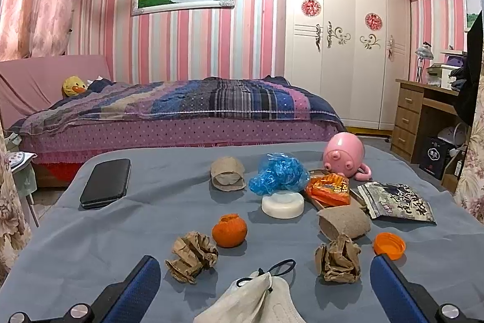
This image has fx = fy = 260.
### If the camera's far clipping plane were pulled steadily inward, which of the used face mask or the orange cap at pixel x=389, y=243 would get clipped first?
the orange cap

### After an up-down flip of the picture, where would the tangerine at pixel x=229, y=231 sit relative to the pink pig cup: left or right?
left

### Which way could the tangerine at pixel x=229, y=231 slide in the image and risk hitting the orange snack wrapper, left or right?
right

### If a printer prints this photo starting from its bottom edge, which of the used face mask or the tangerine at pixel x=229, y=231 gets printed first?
the used face mask

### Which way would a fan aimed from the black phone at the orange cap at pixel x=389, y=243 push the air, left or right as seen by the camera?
right

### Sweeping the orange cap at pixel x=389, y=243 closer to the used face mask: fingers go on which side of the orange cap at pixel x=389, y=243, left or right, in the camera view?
right

